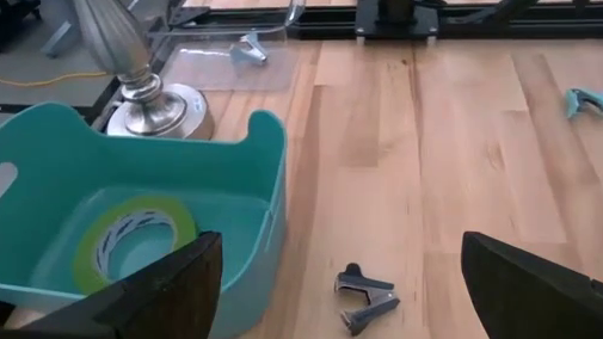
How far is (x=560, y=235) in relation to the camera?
360 mm

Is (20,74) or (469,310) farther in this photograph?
(20,74)

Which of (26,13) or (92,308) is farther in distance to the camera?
(26,13)

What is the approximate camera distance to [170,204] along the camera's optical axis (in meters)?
0.401

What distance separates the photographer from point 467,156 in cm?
43.8

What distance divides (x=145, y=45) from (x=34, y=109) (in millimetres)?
124

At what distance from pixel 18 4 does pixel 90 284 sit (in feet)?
9.974

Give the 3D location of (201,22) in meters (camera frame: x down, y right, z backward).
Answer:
(-0.258, -0.176, -0.692)

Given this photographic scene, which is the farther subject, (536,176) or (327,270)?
(536,176)

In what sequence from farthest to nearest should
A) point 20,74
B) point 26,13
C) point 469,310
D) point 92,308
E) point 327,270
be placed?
1. point 26,13
2. point 20,74
3. point 327,270
4. point 469,310
5. point 92,308

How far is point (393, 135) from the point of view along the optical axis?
473 mm

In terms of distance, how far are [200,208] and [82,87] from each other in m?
2.089

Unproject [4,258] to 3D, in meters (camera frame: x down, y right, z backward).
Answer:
(0.081, -0.271, -0.353)

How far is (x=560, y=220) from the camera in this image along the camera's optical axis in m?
0.371

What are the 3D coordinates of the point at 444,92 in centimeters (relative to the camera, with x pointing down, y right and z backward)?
(-10.3, 19.2, -51.6)

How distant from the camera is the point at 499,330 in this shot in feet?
0.286

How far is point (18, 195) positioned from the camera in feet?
1.224

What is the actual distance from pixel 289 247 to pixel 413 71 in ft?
1.075

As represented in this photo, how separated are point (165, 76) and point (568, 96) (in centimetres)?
56.0

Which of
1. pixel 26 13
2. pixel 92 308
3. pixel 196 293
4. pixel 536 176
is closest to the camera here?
pixel 92 308

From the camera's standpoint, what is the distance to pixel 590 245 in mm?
350

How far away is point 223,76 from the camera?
0.590m

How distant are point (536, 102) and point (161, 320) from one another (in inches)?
21.29
